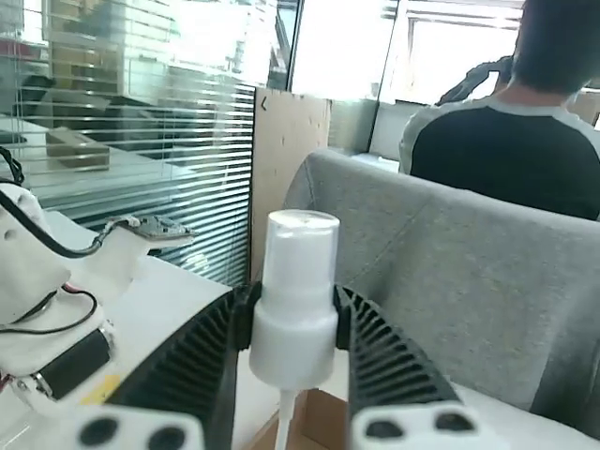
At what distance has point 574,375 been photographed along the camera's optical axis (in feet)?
1.522

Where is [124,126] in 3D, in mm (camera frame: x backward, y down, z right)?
(-1021, -238, -444)

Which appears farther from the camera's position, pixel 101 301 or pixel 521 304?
pixel 521 304

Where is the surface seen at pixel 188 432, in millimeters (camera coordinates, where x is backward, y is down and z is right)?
(-72, 35, -20)

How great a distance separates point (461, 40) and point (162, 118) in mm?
1940

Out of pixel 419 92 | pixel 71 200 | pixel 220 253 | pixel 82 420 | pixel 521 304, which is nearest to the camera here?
pixel 82 420

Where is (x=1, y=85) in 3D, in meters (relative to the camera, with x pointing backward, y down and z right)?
(-0.789, -0.262, -0.577)

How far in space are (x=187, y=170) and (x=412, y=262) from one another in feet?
2.963

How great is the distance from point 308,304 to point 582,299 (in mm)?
413

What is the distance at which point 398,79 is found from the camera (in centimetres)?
259.6

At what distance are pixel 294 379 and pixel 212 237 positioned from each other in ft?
4.202

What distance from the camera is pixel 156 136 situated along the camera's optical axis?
1104 millimetres

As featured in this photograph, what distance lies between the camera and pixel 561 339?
17.66 inches

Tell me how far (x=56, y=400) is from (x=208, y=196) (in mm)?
1090

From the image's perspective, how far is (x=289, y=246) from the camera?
113 millimetres

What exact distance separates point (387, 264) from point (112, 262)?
308mm

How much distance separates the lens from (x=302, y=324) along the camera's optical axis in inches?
4.52

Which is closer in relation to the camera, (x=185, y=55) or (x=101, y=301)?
(x=101, y=301)

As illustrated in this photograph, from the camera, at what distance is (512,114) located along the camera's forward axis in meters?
0.717

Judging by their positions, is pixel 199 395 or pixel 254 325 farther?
pixel 254 325

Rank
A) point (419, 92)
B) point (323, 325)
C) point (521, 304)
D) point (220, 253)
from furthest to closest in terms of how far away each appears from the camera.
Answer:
point (419, 92) > point (220, 253) > point (521, 304) > point (323, 325)

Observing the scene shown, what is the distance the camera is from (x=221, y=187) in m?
1.356

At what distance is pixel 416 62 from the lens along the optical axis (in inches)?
99.49
